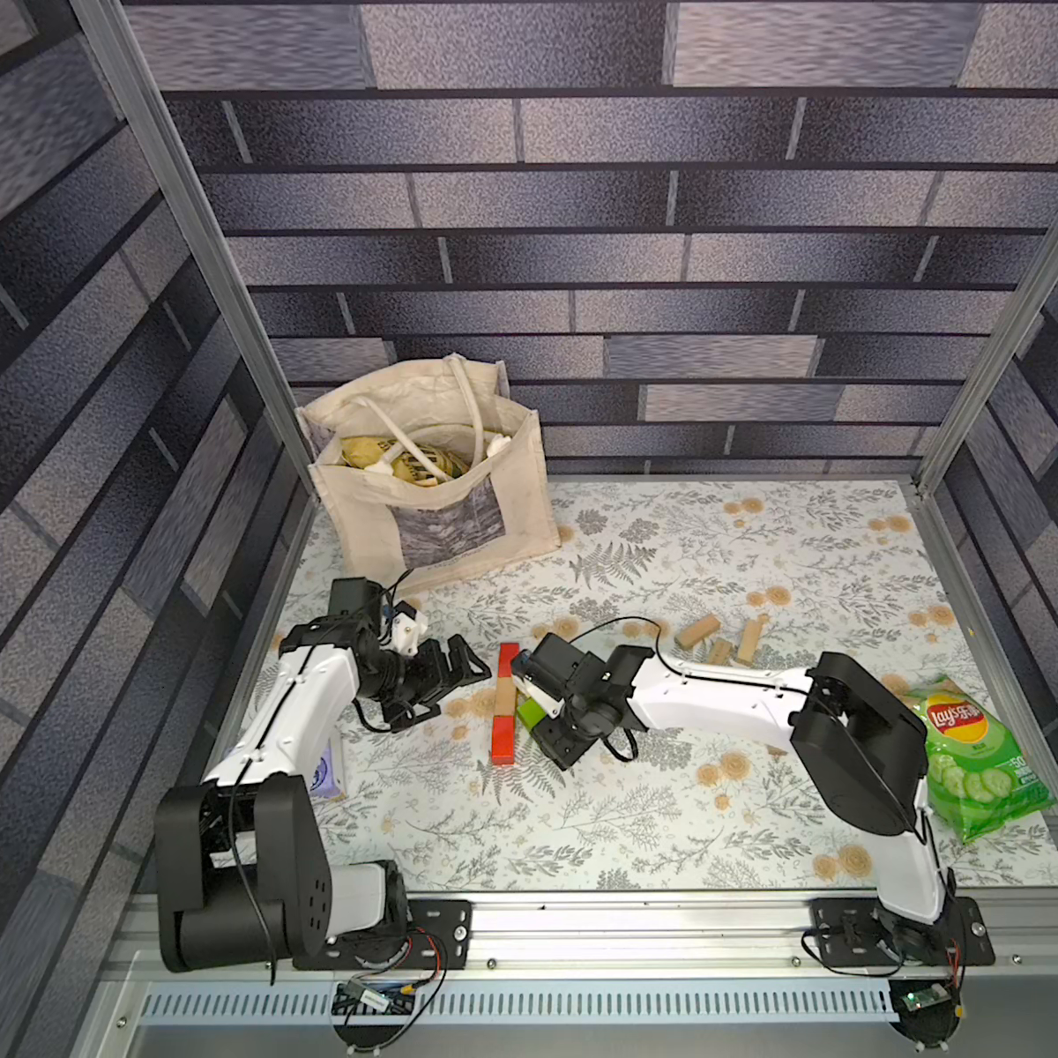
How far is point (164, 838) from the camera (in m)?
0.419
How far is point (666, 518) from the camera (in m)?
1.181
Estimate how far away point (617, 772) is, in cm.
88.5
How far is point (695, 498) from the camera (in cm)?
121.1
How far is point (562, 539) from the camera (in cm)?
113.5
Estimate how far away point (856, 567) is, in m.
1.112
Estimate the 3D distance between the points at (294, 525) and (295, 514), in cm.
4.1
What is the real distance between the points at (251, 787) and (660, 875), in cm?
54.1
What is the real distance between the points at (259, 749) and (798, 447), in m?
1.050
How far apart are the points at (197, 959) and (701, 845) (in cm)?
57.8
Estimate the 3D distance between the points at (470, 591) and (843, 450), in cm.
75.5
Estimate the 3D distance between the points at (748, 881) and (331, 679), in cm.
56.8
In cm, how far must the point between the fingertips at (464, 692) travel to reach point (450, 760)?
11.3
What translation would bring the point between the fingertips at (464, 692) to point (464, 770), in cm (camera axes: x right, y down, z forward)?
-0.5, 11.4, 2.7
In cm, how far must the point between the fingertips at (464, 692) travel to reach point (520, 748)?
12.3
